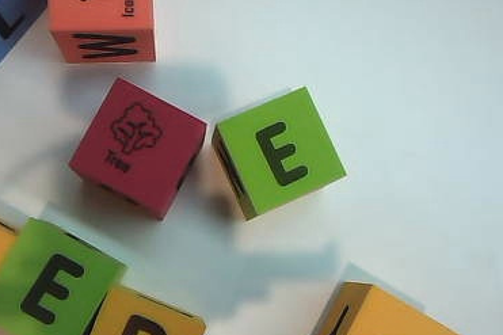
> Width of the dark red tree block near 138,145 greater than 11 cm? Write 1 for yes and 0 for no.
0
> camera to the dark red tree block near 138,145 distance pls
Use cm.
30.1 cm
